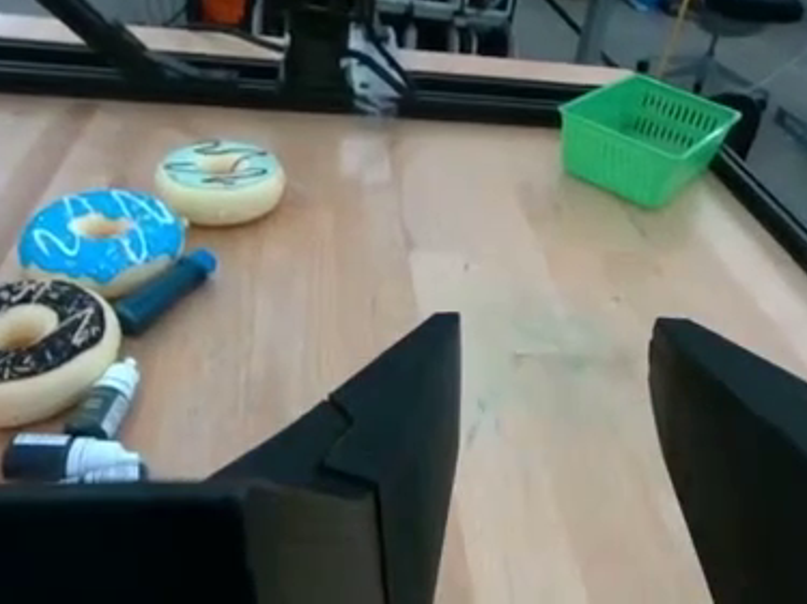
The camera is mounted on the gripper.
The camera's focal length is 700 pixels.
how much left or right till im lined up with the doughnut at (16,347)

Left by 22 cm.

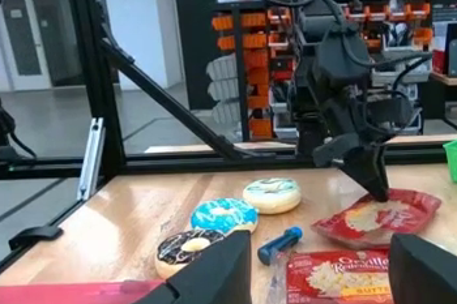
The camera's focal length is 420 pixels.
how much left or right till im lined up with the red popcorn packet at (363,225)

Right by 9 cm.

